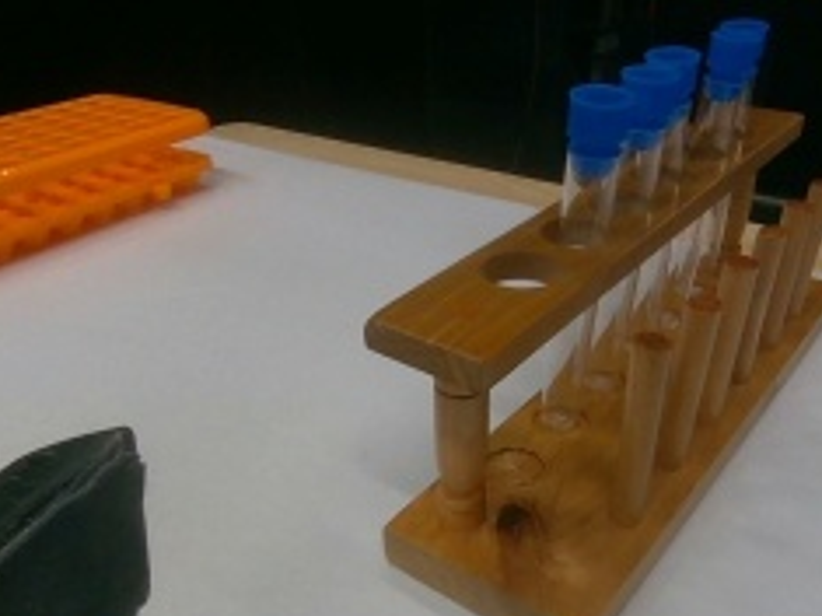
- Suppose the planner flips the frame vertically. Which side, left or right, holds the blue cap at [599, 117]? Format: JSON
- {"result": "right"}
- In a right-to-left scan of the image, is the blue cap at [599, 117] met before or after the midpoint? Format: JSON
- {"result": "before"}
